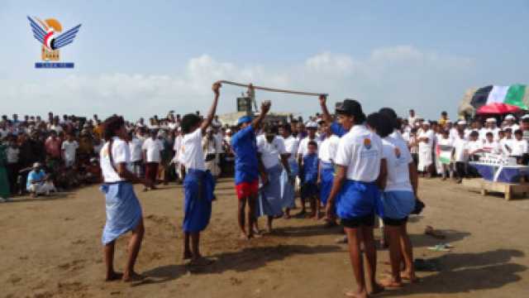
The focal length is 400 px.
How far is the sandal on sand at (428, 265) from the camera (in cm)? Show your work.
Endpoints: (414, 264), (438, 266)
Real size ≈ 31.2 cm
Size in the image = √((438 - 414)² + (266 - 264)²) = 24 px
Distance from the camera = focal length · real size / size in the image = 400 · 31.2 / 24 = 520.0 cm
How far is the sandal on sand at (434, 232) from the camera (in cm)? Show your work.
Endpoints: (424, 229), (446, 236)
Real size ≈ 38.4 cm
Size in the image = √((446 - 424)² + (236 - 229)²) = 23 px
Distance from the camera = focal length · real size / size in the image = 400 · 38.4 / 23 = 667.8 cm
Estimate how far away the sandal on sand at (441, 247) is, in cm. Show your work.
Endpoints: (427, 247), (453, 247)
Real size ≈ 37.9 cm
Size in the image = 453 - 427 = 26 px
Distance from the camera = focal length · real size / size in the image = 400 · 37.9 / 26 = 583.1 cm
